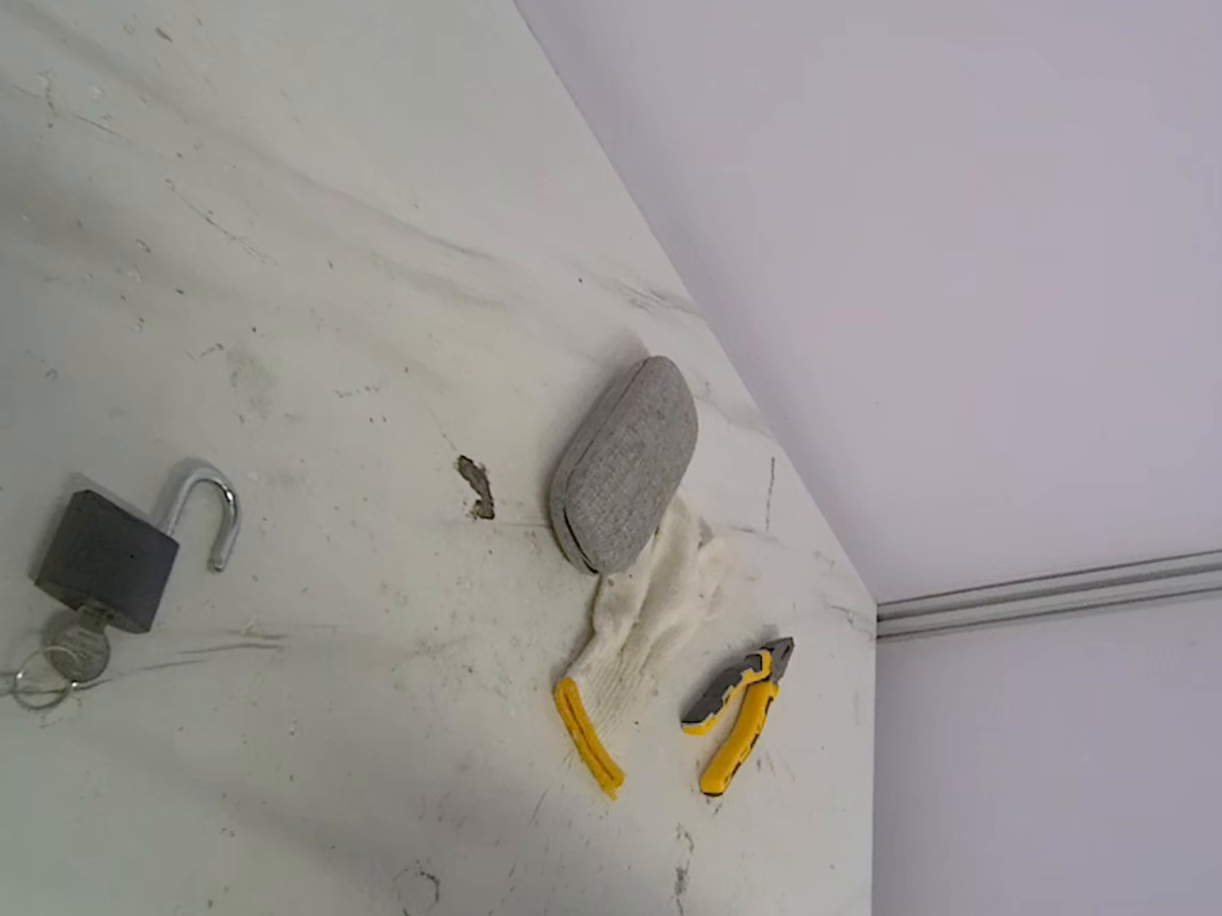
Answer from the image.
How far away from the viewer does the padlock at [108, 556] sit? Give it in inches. approx. 10.3 in
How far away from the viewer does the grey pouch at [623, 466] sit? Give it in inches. approx. 18.9 in
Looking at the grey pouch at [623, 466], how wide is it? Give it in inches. approx. 2.5 in
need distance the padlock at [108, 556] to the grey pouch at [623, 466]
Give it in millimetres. approx. 263 mm
